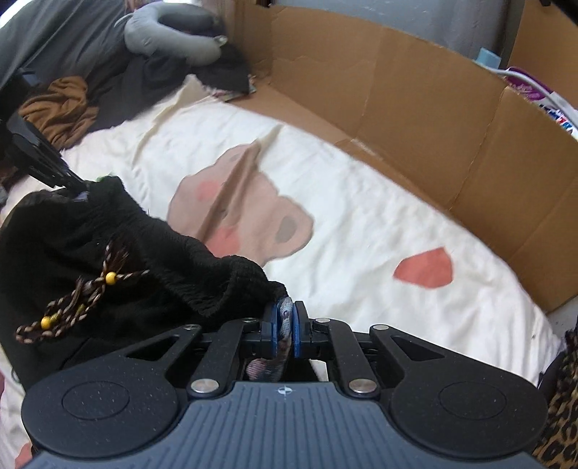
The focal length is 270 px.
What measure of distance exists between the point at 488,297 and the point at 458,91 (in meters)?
0.25

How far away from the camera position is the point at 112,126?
1.296 ft

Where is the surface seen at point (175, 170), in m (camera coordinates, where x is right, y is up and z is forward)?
(-0.157, 0.105, 0.344)

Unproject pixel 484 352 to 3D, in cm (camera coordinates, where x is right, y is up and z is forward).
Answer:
(20.3, -11.1, 20.7)

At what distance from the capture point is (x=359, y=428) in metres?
0.04

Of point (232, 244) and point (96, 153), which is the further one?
point (96, 153)

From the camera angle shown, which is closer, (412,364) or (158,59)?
(412,364)

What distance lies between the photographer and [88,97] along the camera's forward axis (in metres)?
0.41

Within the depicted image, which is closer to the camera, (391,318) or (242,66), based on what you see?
(391,318)

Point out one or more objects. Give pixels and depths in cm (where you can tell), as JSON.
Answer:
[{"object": "leopard-print fabric", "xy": [563, 407]}, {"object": "cream bedspread", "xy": [361, 224], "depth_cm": 30.5}, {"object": "rust-brown garment", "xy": [61, 105]}, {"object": "grey neck pillow", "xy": [169, 32], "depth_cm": 39.4}]

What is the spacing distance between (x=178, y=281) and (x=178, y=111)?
0.42 metres

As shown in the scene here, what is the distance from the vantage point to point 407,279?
0.866 feet

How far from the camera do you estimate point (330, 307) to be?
24.5cm

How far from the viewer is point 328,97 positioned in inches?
17.56

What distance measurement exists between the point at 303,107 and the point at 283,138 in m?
0.17

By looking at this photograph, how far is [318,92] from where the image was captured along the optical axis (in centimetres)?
45.9

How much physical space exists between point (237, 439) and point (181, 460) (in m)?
0.01

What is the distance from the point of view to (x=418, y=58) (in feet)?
0.87
